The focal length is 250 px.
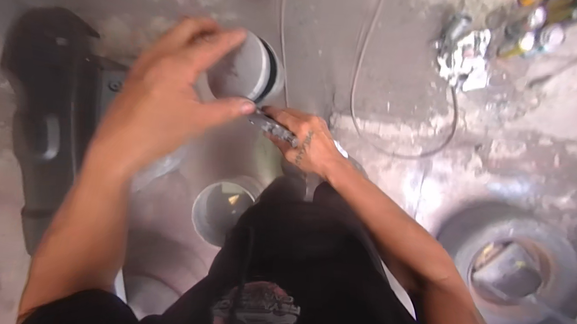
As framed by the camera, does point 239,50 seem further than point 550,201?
No

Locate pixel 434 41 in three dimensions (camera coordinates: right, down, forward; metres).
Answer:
(0.732, -0.608, 1.241)

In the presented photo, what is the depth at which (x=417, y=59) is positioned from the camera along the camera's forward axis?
1204 mm

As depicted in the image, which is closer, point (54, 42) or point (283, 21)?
point (54, 42)

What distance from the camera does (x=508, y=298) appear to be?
3.879 ft

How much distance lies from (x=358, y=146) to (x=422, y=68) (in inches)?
18.97

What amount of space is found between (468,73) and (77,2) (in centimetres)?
201.7

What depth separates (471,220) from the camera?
4.094 feet

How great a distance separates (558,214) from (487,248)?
1.314 ft

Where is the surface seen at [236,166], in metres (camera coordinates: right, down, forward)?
(-0.310, 0.026, 1.479)

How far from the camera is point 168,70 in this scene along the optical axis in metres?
0.201

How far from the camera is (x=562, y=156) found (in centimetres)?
121.8

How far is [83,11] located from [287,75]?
110.2 cm

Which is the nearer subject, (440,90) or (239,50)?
(239,50)

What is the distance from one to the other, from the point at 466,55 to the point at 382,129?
51.2 cm

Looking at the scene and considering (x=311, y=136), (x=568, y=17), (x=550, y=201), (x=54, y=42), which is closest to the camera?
(x=311, y=136)

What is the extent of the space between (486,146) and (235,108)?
1.459m

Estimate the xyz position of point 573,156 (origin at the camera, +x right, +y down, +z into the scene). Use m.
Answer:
(1.404, -0.027, 1.217)

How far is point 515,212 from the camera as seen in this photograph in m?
1.239

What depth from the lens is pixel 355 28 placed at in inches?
49.15

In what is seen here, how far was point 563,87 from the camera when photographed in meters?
1.184

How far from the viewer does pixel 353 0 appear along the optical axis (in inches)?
48.11

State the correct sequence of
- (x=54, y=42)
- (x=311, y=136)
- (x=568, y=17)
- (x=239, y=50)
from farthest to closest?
1. (x=568, y=17)
2. (x=54, y=42)
3. (x=311, y=136)
4. (x=239, y=50)
